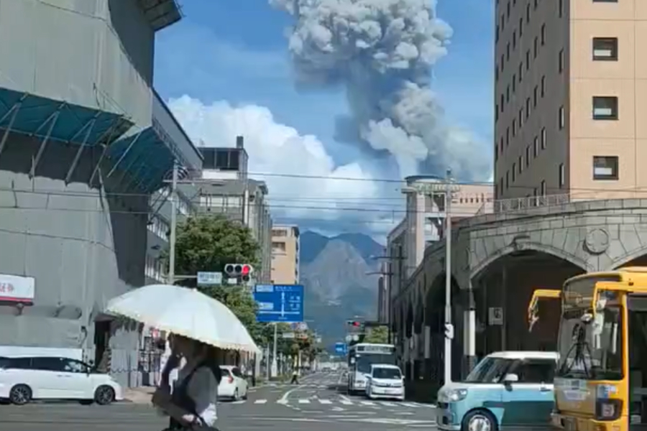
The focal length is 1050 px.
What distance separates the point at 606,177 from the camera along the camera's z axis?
50.7m

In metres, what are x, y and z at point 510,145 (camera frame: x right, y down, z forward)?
(11.83, -4.43, 66.44)

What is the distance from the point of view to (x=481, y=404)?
20.7 m

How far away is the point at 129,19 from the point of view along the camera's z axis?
50.9 metres

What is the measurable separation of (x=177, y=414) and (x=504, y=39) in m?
63.8

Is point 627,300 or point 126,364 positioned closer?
point 627,300

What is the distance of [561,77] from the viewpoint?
172 feet

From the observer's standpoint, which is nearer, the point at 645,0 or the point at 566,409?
the point at 566,409

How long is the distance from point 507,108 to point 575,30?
17.3 metres

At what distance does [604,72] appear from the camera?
50906mm

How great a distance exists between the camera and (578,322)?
16469 mm

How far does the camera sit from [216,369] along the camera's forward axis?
946 centimetres

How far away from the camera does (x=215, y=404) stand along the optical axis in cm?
952

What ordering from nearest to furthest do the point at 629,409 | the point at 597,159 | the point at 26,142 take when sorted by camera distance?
1. the point at 629,409
2. the point at 26,142
3. the point at 597,159

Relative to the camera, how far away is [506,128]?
6856 centimetres

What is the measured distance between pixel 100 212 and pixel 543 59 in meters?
25.3

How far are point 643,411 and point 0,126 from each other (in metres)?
32.0

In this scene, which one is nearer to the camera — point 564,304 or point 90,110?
point 564,304

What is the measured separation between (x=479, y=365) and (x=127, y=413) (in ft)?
42.6

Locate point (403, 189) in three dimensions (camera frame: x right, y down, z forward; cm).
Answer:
(392, -128, 5138)

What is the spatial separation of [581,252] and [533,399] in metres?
22.1

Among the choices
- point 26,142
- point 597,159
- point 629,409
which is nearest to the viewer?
point 629,409

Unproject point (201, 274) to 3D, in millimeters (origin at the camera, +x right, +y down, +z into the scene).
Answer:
(-5356, 2607, 46219)
